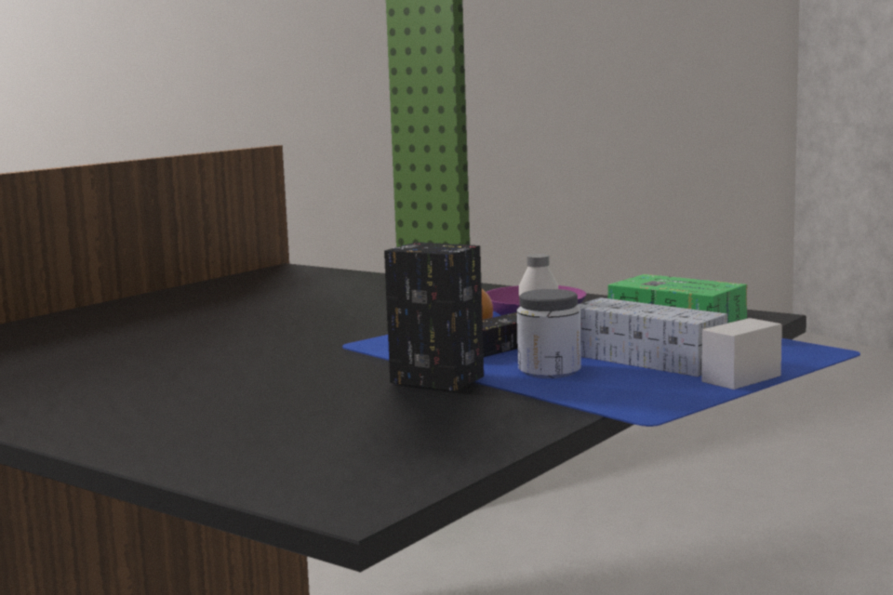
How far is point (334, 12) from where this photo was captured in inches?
151.53

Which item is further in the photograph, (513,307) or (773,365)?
(513,307)

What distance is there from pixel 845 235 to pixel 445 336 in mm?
3792

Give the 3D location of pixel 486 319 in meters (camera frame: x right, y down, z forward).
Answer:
(0.055, 0.030, 1.637)

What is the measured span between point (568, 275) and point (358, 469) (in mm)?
3384

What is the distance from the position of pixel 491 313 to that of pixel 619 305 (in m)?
0.203

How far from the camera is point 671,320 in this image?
1.457 m

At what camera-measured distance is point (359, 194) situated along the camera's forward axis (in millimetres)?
3993

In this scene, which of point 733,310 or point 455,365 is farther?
point 733,310

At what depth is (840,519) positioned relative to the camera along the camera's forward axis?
3.022 m

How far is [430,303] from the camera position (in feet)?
4.634

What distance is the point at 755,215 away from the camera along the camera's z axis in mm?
4930

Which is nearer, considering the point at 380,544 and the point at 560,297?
the point at 380,544

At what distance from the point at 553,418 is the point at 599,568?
62.14 inches

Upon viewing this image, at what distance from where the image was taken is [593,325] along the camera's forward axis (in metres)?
1.538

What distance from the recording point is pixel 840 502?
3.135 m

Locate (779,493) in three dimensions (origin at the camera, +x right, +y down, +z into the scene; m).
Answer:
(0.907, 0.533, 3.216)
